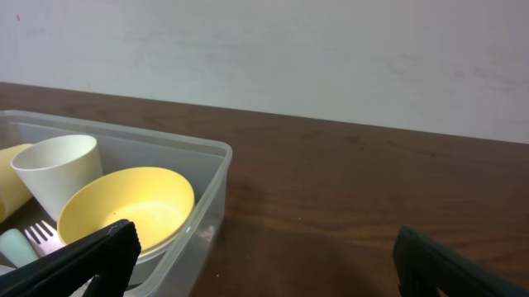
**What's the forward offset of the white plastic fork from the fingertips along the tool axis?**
Approximately 14.1 cm

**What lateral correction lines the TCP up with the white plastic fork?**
Left 23.0 cm

